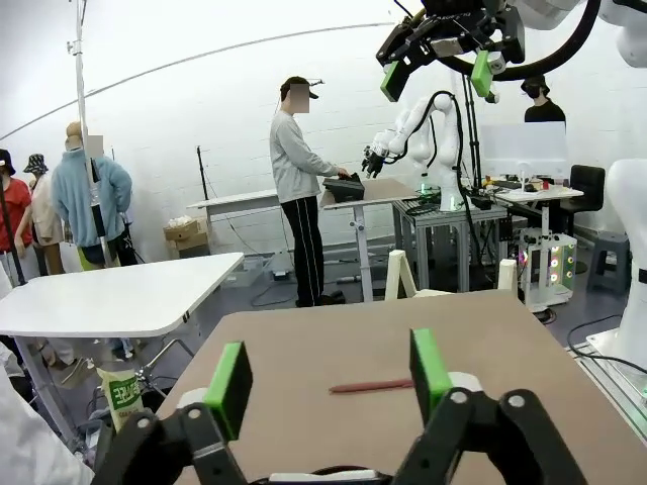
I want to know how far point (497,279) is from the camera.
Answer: approx. 2.37 metres
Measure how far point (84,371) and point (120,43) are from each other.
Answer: approx. 3.73 metres
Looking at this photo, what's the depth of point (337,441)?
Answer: approx. 0.38 metres
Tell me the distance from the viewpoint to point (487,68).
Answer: approx. 0.26 metres
